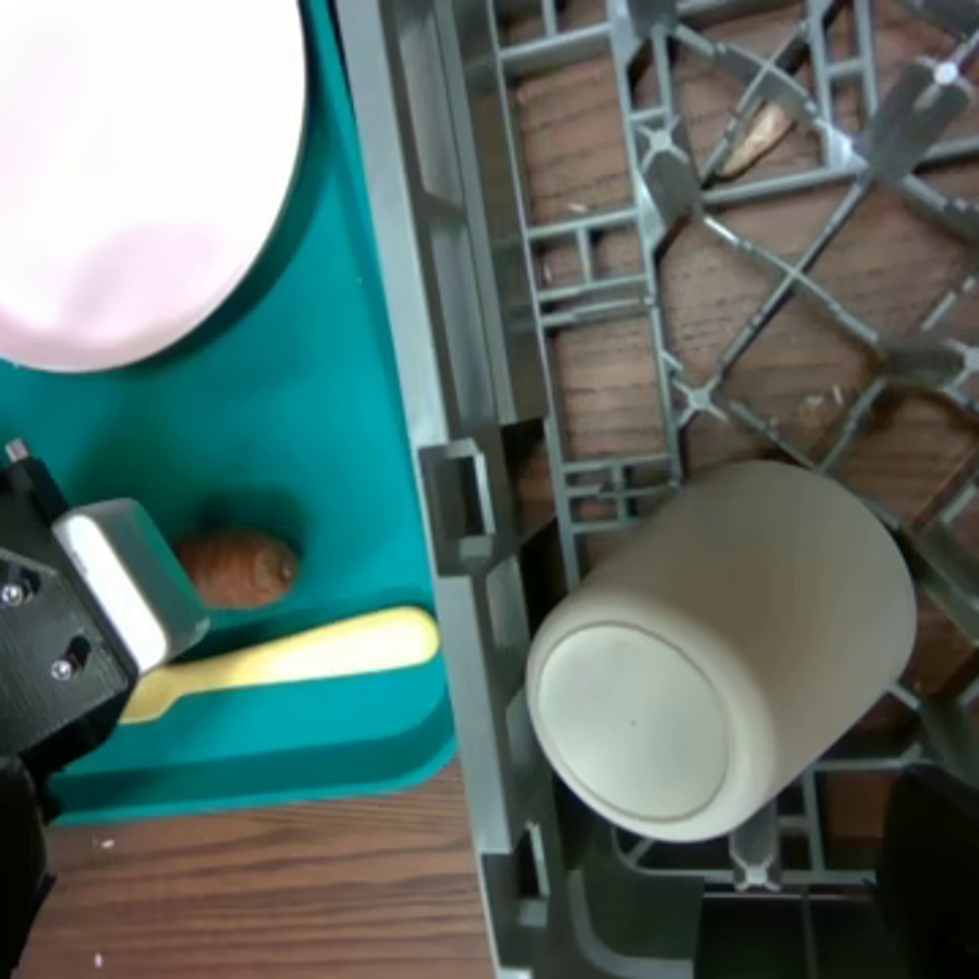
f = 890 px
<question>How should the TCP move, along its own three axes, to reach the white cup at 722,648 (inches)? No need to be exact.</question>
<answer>right: 2 inches, then down: 1 inch, then forward: 3 inches</answer>
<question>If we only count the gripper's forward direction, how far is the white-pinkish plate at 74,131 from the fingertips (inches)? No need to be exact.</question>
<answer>roughly 11 inches</answer>
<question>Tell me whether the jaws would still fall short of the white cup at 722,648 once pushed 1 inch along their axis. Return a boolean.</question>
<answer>true</answer>
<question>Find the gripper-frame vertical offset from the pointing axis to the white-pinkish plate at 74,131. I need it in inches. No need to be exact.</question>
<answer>up: 2 inches</answer>
